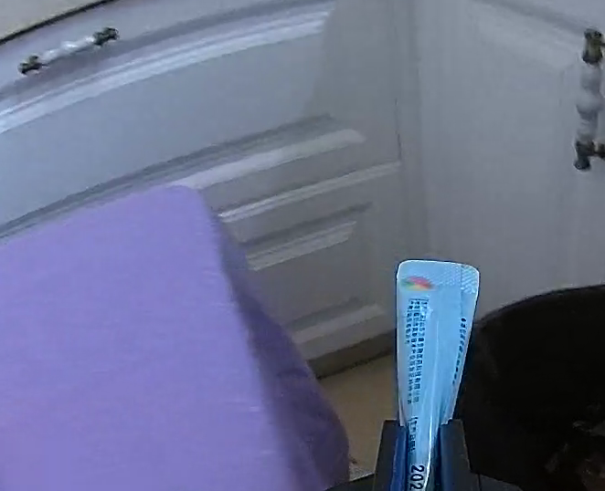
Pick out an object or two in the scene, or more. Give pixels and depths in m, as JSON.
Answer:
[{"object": "blue sachet", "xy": [429, 350], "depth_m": 0.132}, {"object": "purple table", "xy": [76, 369], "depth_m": 0.250}]

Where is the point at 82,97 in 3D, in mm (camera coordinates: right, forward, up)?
(-267, 622, 177)

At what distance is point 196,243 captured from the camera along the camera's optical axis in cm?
31.9

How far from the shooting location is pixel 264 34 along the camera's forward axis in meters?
0.648

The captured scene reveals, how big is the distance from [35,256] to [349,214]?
0.529 metres

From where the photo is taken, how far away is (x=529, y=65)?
1.574 feet

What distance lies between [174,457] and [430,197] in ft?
2.189

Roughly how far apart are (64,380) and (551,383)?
11.73 inches

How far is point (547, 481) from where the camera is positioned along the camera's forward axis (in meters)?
0.364

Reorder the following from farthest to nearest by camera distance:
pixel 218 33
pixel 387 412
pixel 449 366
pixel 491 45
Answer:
pixel 387 412, pixel 218 33, pixel 491 45, pixel 449 366

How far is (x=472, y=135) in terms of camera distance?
0.627 meters

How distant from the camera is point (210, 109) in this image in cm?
68.0

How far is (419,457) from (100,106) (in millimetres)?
628

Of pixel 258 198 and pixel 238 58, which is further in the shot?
pixel 258 198

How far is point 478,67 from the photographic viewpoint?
57.0 centimetres

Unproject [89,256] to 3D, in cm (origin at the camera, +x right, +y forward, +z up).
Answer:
(-13.3, 33.3, -0.4)

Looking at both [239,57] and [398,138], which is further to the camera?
[398,138]

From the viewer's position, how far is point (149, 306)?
27.8 cm
